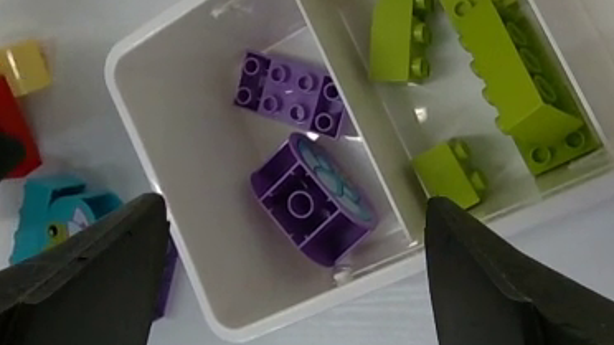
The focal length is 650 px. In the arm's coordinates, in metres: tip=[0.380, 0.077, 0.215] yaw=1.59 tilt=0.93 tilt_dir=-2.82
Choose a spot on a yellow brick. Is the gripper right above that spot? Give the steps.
Yellow brick: at (18, 61)
Where the gripper would land: (437, 170)
Gap right in the picture ≈ -0.272 m
Gap up in the picture ≈ 0.061 m
Picture right, in the arm's axes = (cos(yaw), sin(yaw)) = (cos(1.59), sin(1.59)) = (-0.019, 1.000)
Picture up, in the arm's axes = (-sin(yaw), cos(yaw)) = (-1.000, -0.019)
Move = gap right * picture right + gap up * picture up = -0.272 * (-0.019, 1.000) + 0.061 * (-1.000, -0.019) = (-0.056, -0.273) m
New position = tip + move = (0.380, 0.077) + (-0.056, -0.273) = (0.324, -0.196) m
Distance to move = sqrt((-0.056)^2 + (-0.273)^2) = 0.279 m
Lined up (within 0.02 m)? 0.279 >= 0.02, so no
